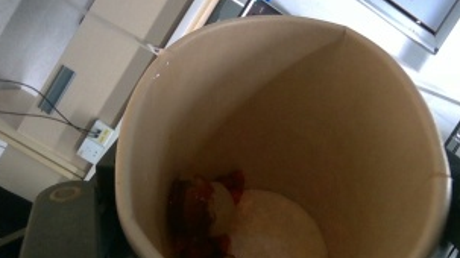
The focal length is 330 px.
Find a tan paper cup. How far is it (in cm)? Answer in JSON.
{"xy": [275, 97], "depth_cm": 12.7}
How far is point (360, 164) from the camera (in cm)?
10.5
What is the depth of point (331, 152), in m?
0.12
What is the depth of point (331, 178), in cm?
12.9
